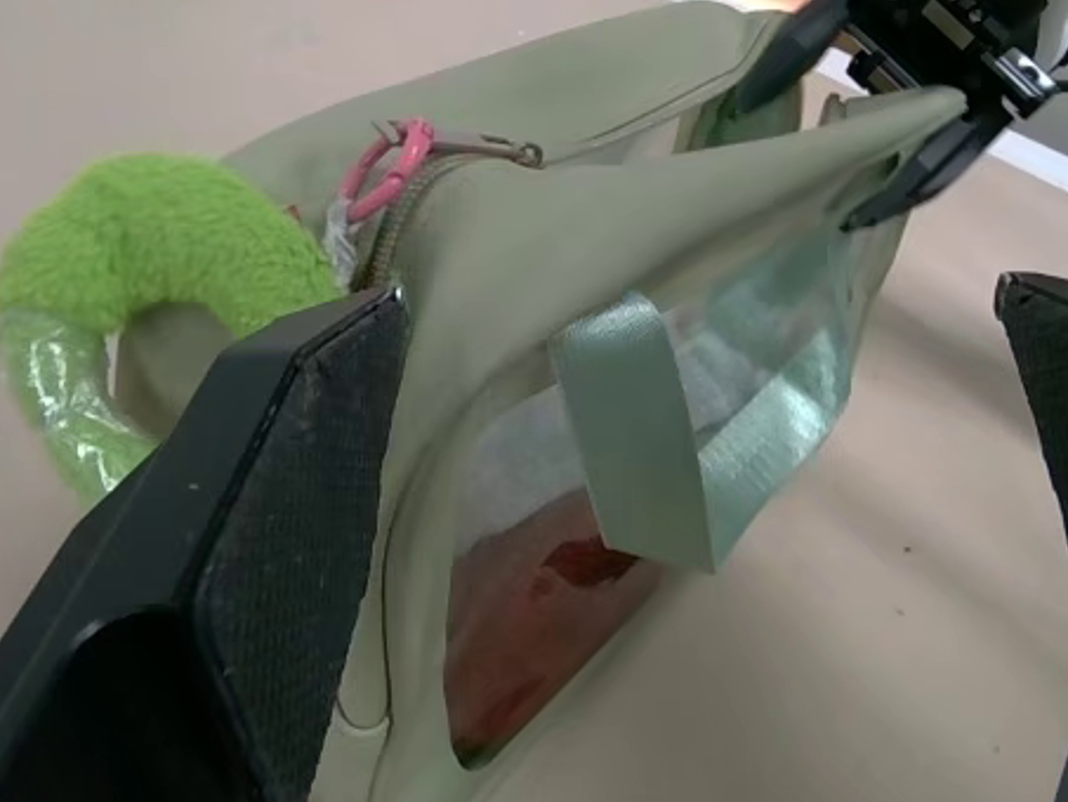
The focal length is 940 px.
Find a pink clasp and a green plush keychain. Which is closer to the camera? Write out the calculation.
Pink clasp: at (416, 135), depth: about 16.6 cm
Green plush keychain: at (147, 229), depth: about 13.8 cm
Depths: 13.8 < 16.6
Answer: green plush keychain
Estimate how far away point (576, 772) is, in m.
0.23
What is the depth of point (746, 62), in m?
0.28
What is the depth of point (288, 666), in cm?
6.9
